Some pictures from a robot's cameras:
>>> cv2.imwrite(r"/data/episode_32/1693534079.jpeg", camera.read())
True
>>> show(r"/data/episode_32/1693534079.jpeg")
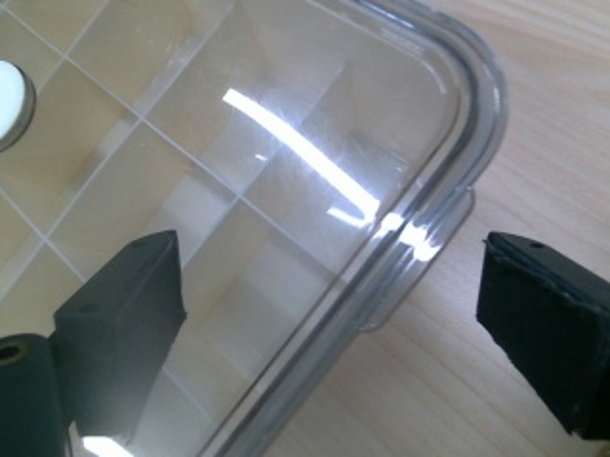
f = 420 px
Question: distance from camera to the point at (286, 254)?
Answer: 18.9 cm from the camera.

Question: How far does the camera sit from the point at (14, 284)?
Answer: It's 16.5 cm away.

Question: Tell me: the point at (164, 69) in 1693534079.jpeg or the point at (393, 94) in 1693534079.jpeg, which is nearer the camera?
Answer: The point at (393, 94) in 1693534079.jpeg is nearer.

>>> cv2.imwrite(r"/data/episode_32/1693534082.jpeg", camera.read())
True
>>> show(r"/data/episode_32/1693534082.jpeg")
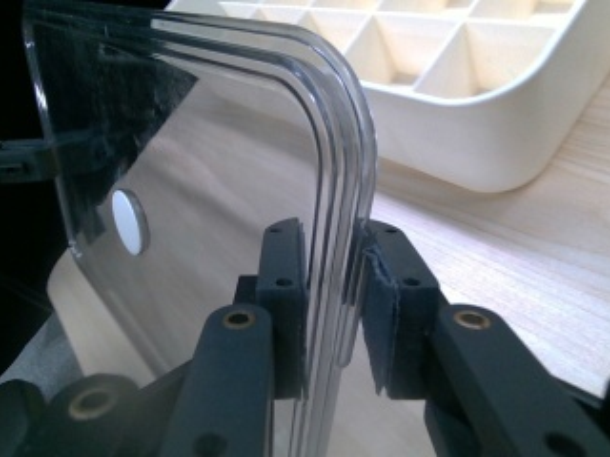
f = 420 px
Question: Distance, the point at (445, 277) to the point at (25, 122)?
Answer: 111.6 cm or so.

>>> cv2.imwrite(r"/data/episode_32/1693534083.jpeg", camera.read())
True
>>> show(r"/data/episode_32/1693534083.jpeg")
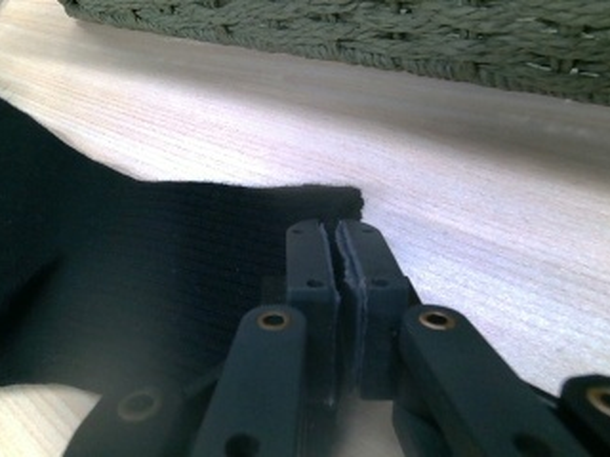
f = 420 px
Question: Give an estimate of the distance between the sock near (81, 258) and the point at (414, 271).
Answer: Best guess: 11.4 cm.

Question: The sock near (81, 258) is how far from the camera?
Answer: Depth: 14.5 cm.

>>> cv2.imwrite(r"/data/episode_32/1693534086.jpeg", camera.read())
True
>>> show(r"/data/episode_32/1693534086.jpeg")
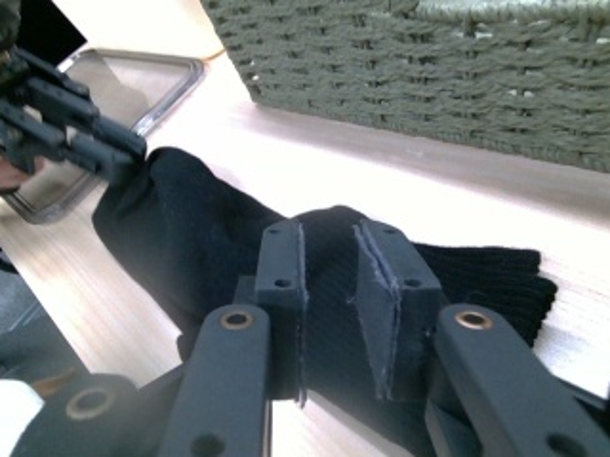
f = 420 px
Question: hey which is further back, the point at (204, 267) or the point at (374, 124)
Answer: The point at (374, 124) is deeper.

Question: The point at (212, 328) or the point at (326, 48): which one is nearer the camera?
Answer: The point at (212, 328) is closer to the camera.

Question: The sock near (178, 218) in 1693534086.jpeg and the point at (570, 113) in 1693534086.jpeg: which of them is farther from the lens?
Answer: The more distant is the sock near (178, 218) in 1693534086.jpeg.

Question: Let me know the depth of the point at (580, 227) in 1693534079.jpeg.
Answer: About 16.8 cm from the camera.

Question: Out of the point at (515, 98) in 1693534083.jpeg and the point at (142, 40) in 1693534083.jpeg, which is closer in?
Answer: The point at (515, 98) in 1693534083.jpeg is in front.

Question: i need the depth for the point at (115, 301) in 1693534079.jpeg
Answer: Looks like 6.8 cm.

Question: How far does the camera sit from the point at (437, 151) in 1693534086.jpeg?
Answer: Looks like 21.6 cm.

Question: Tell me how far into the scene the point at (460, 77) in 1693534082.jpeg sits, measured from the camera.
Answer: 21.2 cm, roughly.

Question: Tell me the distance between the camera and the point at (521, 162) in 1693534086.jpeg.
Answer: Roughly 19.3 cm.

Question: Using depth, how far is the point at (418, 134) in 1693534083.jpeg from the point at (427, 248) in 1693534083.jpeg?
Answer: About 3.8 cm.

